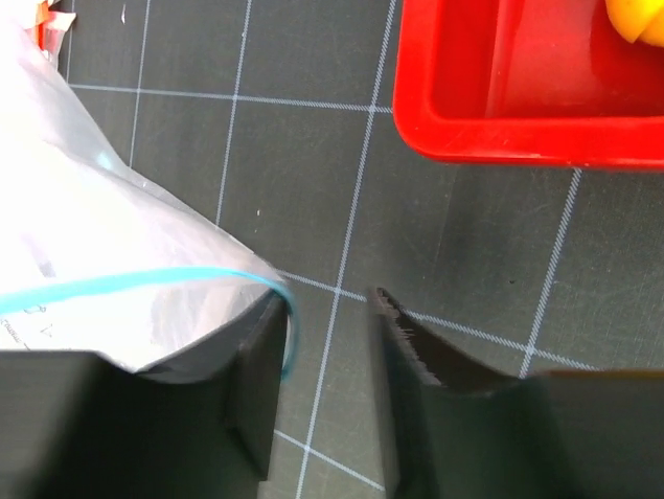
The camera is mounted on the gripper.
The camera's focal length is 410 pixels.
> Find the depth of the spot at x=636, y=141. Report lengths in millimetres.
Seen from the camera, the spot at x=636, y=141 lies at a depth of 112 millimetres.
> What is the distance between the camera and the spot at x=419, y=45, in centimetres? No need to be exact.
The spot at x=419, y=45 is at a depth of 14 centimetres.
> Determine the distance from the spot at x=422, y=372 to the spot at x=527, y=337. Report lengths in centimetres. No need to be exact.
Straight-line distance, the spot at x=422, y=372 to the spot at x=527, y=337: 15 centimetres.
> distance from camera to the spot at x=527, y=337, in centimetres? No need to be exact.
Measured from the camera, the spot at x=527, y=337 is 20 centimetres away.
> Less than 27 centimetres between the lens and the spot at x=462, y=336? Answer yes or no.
yes
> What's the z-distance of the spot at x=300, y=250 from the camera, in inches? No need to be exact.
From where the picture was taken, the spot at x=300, y=250 is about 10 inches away.
